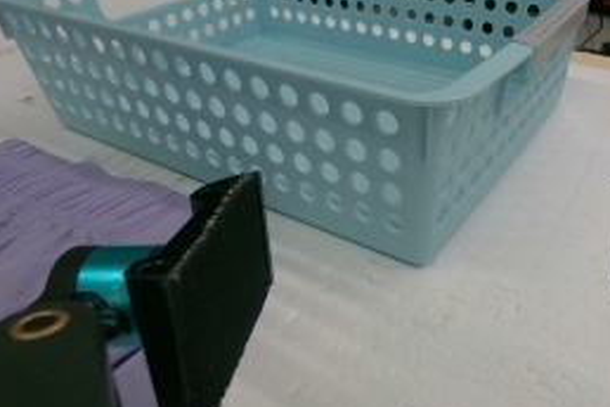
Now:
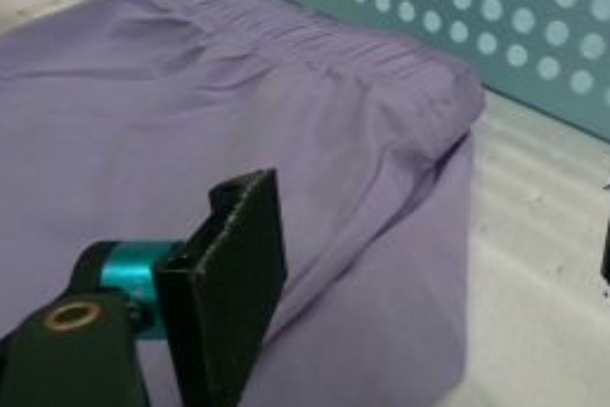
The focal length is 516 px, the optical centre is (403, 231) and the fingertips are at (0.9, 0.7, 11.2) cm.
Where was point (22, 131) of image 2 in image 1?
out of view
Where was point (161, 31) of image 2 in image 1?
out of view
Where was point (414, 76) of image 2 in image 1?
[150, 227]
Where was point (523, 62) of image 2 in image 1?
[289, 188]
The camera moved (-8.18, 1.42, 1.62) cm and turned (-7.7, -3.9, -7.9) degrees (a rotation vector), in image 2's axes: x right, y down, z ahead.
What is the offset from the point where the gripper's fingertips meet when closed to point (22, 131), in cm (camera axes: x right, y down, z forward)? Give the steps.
Same point in image 1: out of view, so can't triangulate
Depth by eye ~ 18.5 cm
Right of the camera = (x - centre x) * depth / focal length = (22 - 403) * 18.5 / 516 = -13.7 cm
Down from the camera = (y - centre y) * depth / focal length = (131 - 231) * 18.5 / 516 = -3.6 cm
Offset = (right, down, depth) - fingertips = (-13.7, -3.6, 18.5) - (0.9, 0.7, 11.2) = (-14.6, -4.3, 7.3) cm
Would closing now pinch that exact spot? no
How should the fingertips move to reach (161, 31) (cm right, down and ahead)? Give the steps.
Same point in image 1: out of view, so can't triangulate
Depth by eye ~ 20.4 cm
Right of the camera = (x - centre x) * depth / focal length = (161 - 403) * 20.4 / 516 = -9.6 cm
Down from the camera = (y - centre y) * depth / focal length = (31 - 231) * 20.4 / 516 = -7.9 cm
Offset = (right, down, depth) - fingertips = (-9.6, -7.9, 20.4) - (0.9, 0.7, 11.2) = (-10.5, -8.6, 9.2) cm
Would closing now pinch that exact spot? no
